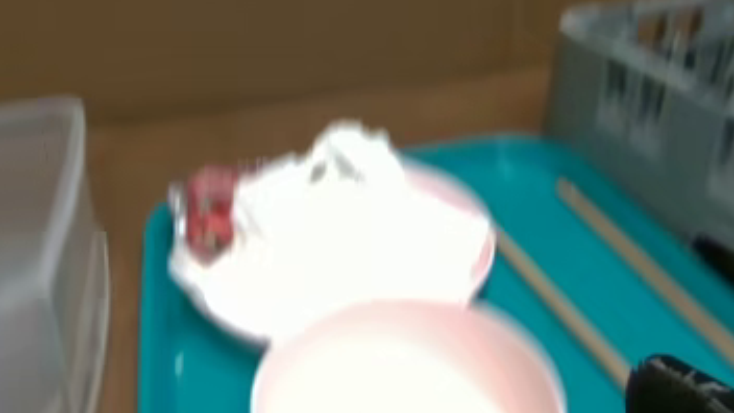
From the lens, pixel (276, 55) is about 0.605 metres away.
Pixel (720, 305) appears at a camera distance of 0.375 metres.
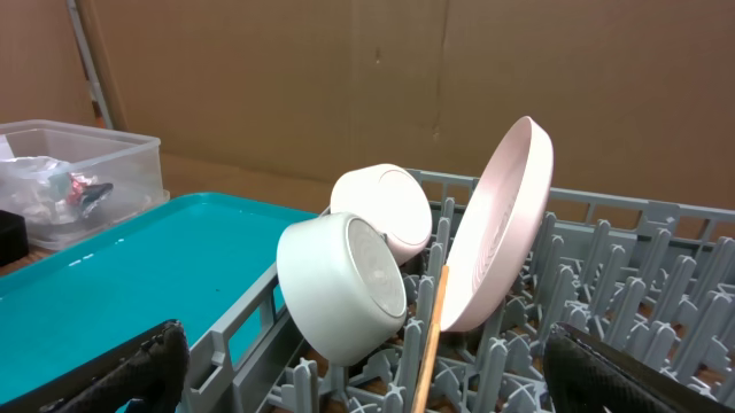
From the lens, pixel (233, 115) is about 0.755 metres away.
Pixel (194, 356) appears at a camera distance of 0.203 metres.
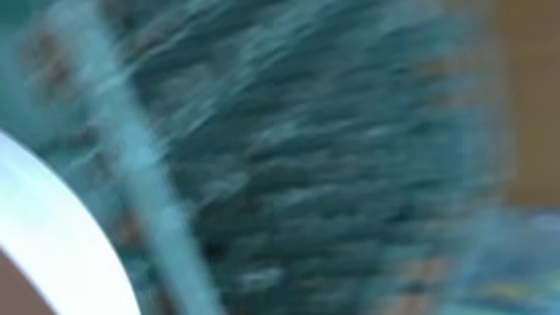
From the lens, pixel (186, 296) is about 0.254 metres away.
Pixel (457, 208) appears at a camera distance of 0.627 metres.
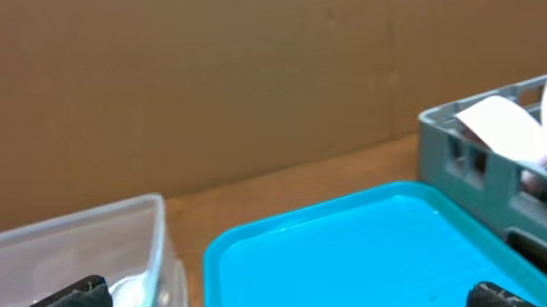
From the lens, pixel (243, 277) is about 0.414 metres away.
Pixel (56, 258) appears at a camera distance of 0.406 metres.
